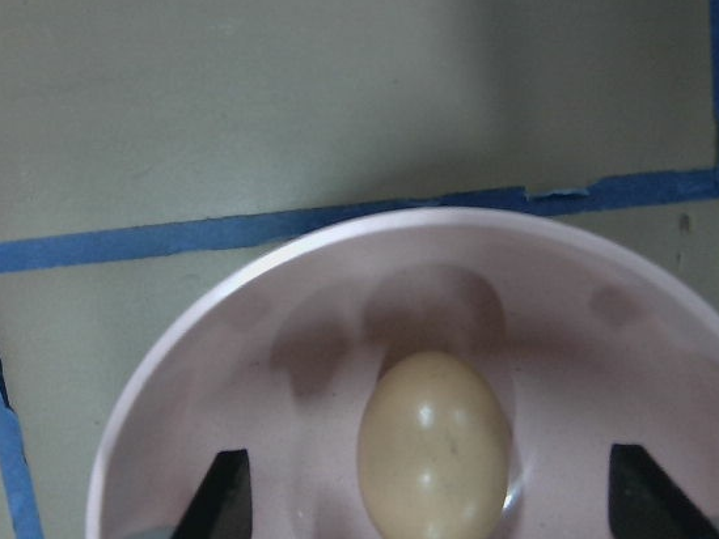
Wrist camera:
Input: Compute the x-y correction (end-effector frame, no approach) needed to point the gripper at the pink bowl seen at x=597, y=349. Use centimeters. Format: JSON Positive means right and down.
Output: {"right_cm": 4.7, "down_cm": -3.0}
Input: Tell me how to nudge the arm so it's aiming right at the egg. Use centimeters. Format: JSON Positive means right and down.
Output: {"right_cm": 0.2, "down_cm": -0.7}
Input: Please estimate how far the pink bowl lies ahead of the gripper tips along its pointing axis. Use centimeters. Format: JSON
Output: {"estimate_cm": 0.6}
